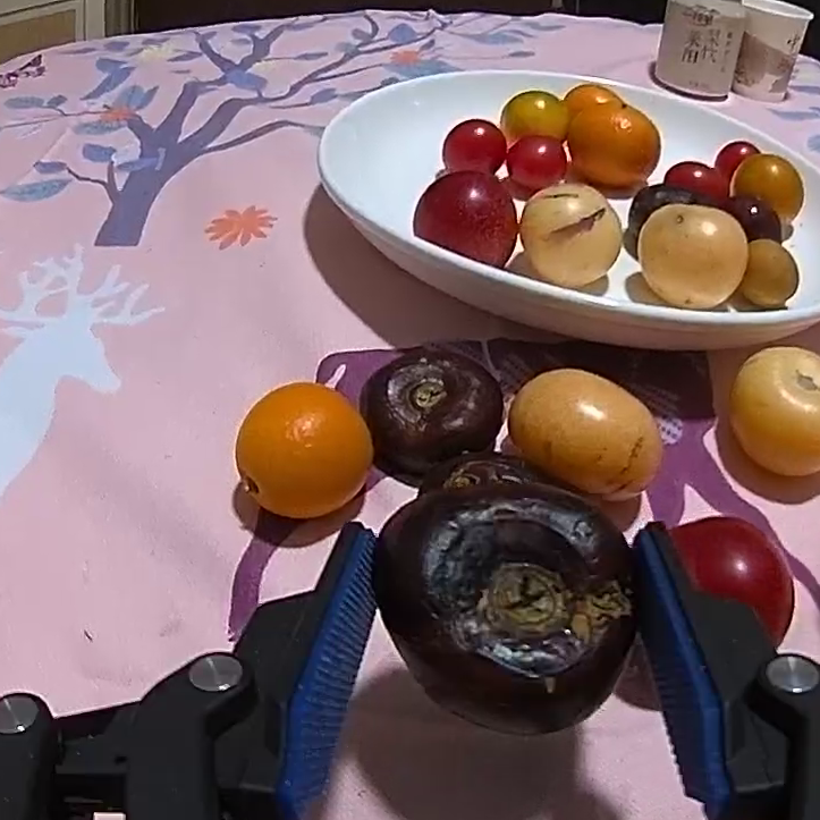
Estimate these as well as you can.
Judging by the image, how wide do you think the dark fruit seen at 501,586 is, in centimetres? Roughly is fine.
4 cm
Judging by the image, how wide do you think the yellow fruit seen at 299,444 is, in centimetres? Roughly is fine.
4 cm
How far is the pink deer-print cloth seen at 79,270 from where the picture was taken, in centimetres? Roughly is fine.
26 cm
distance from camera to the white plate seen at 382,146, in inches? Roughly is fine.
13 in
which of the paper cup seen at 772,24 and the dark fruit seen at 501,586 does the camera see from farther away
The paper cup
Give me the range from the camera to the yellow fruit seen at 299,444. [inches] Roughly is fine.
7 in
